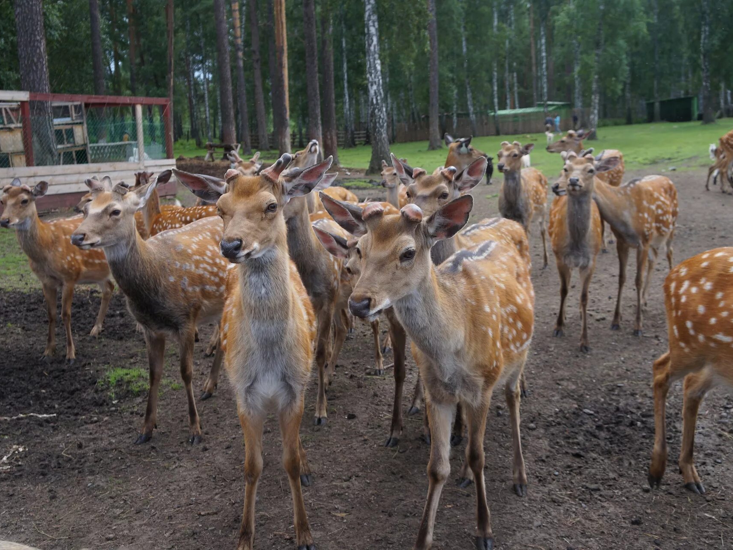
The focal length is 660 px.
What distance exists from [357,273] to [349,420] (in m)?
1.56

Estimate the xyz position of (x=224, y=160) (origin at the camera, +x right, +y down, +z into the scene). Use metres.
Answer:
(-5.35, -4.33, 25.11)

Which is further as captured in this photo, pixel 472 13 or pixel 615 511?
pixel 472 13

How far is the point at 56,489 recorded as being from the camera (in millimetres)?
4334

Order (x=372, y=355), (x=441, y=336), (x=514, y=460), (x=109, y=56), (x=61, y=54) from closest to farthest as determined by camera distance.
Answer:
(x=441, y=336) < (x=514, y=460) < (x=372, y=355) < (x=61, y=54) < (x=109, y=56)

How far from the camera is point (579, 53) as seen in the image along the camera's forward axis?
126 feet

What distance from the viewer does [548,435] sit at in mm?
4776

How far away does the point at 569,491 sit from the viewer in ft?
13.4

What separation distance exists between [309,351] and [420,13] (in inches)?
765

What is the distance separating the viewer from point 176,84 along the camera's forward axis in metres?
45.0

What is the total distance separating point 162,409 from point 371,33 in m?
15.4

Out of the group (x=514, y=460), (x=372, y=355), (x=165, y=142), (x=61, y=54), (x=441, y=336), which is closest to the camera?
(x=441, y=336)

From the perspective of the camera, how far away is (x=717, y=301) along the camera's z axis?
3.91 meters

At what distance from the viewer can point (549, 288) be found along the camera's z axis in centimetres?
871

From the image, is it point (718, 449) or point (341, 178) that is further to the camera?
point (341, 178)

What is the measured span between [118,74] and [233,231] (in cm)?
3769

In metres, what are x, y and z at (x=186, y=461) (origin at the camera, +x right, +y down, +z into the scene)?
(-1.25, 1.30, 4.63)

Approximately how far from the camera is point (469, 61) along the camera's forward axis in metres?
42.2

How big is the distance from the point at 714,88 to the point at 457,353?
141 ft

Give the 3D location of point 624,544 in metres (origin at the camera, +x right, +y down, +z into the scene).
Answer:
(1.40, 1.46, 3.57)

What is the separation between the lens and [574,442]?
4.67m

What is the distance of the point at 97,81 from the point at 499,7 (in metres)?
32.2

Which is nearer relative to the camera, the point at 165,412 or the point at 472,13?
the point at 165,412
